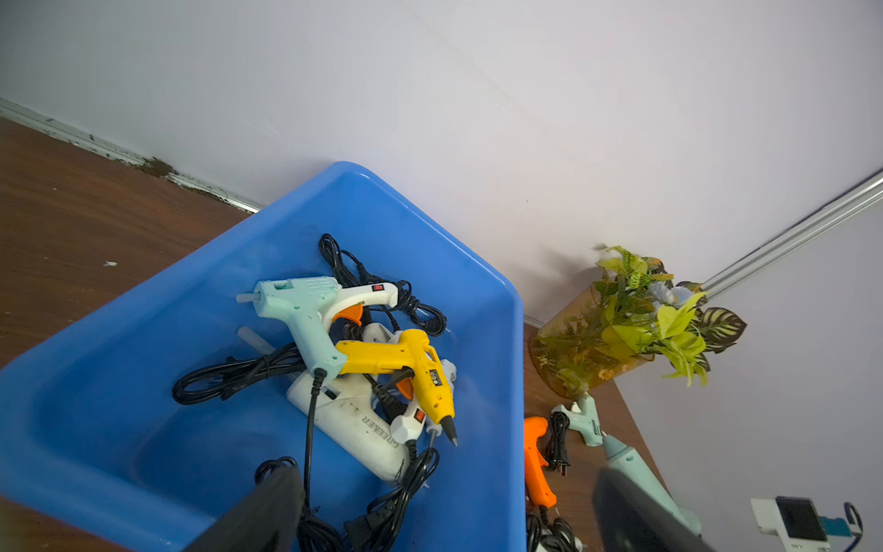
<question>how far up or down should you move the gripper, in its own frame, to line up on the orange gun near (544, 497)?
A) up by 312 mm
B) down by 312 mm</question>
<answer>B</answer>
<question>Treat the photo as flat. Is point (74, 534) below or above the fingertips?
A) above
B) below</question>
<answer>B</answer>
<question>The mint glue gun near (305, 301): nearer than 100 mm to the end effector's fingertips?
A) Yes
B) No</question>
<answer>B</answer>
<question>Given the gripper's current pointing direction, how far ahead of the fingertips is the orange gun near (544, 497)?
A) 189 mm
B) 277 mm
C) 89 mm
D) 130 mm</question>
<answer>A</answer>
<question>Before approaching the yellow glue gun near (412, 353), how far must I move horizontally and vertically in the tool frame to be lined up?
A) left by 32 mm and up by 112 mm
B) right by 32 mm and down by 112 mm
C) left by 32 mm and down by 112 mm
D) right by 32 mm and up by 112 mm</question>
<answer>C</answer>
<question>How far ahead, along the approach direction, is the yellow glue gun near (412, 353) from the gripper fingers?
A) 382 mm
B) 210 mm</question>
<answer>B</answer>
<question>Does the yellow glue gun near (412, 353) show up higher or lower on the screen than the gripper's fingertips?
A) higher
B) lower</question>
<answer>A</answer>
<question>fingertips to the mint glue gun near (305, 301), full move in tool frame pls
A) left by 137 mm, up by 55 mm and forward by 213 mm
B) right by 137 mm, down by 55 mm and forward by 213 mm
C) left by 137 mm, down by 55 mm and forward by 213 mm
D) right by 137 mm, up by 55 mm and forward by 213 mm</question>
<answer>C</answer>
